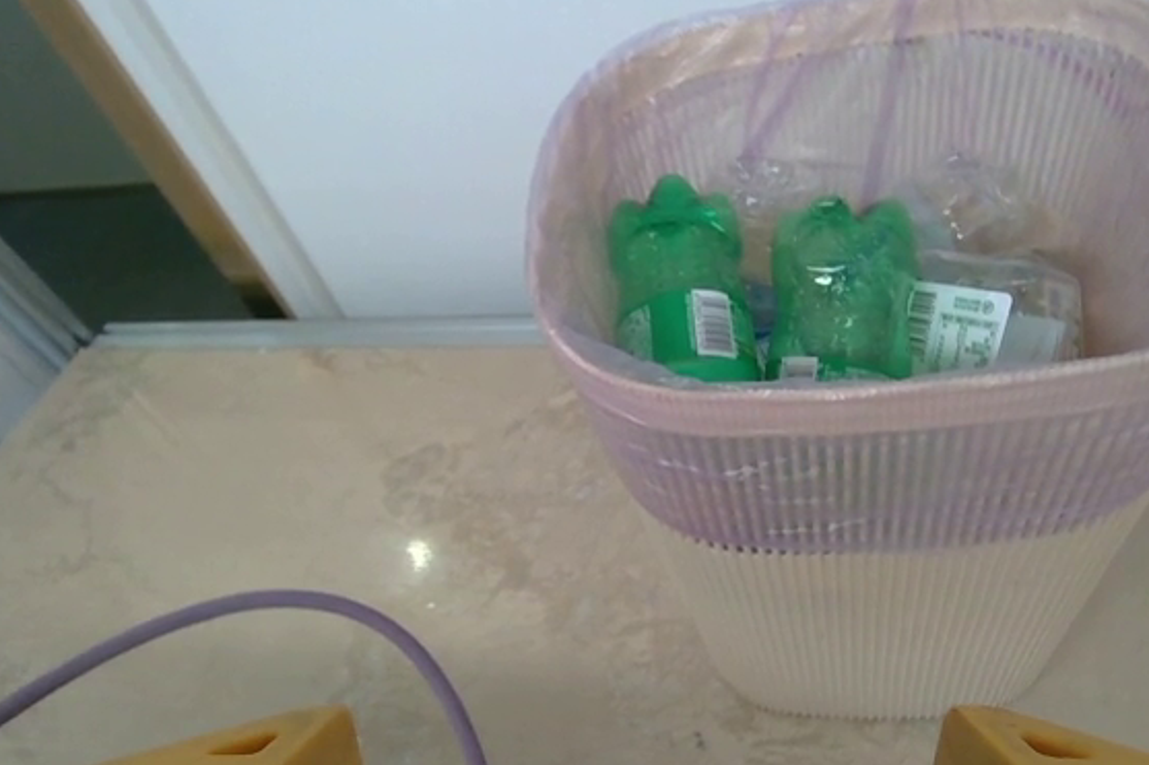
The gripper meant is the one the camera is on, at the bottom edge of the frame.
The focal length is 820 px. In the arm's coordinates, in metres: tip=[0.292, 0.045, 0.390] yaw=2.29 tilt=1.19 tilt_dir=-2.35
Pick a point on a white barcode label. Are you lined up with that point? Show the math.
White barcode label: at (974, 322)
Going straight down, the gripper lands: below the picture
Error right in the picture ≈ 0.107 m
Error up in the picture ≈ 0.220 m
Picture right, in the arm's axes = (cos(yaw), sin(yaw)) = (cos(2.29), sin(2.29)) = (-0.659, 0.752)
Picture up, in the arm's axes = (-sin(yaw), cos(yaw)) = (-0.752, -0.659)
Move = error right × picture right + error up × picture up = 0.107 × (-0.659, 0.752) + 0.220 × (-0.752, -0.659) = (-0.236, -0.065) m
Goal = tip + move = (0.292, 0.045) + (-0.236, -0.065) = (0.056, -0.020) m
Distance to move = √((-0.236)² + (-0.065)²) = 0.245 m
Lined up (within 0.02 m)? 0.245 ≥ 0.02, so no
